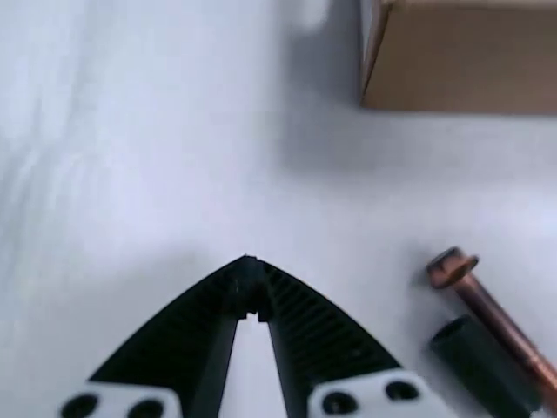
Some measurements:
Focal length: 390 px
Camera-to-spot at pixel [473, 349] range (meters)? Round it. The spot at pixel [473, 349] sits 0.14m from the camera.
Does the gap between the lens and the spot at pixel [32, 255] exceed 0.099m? yes
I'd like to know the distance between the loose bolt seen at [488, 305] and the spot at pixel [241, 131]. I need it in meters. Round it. The estimated distance from the spot at pixel [241, 131] to the loose bolt seen at [488, 305] is 0.13m.
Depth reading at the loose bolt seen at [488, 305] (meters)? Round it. Looking through the camera, the loose bolt seen at [488, 305] is about 0.15m away.
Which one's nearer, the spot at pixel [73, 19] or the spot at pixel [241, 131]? Comparing the spot at pixel [73, 19] with the spot at pixel [241, 131], the nearer to the camera is the spot at pixel [241, 131].
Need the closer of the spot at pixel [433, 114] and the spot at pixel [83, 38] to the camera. Of the two, the spot at pixel [433, 114] and the spot at pixel [83, 38], the one nearest the camera is the spot at pixel [433, 114].
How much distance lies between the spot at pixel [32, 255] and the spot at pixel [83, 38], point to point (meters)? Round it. The straight-line distance between the spot at pixel [32, 255] and the spot at pixel [83, 38] is 0.12m.
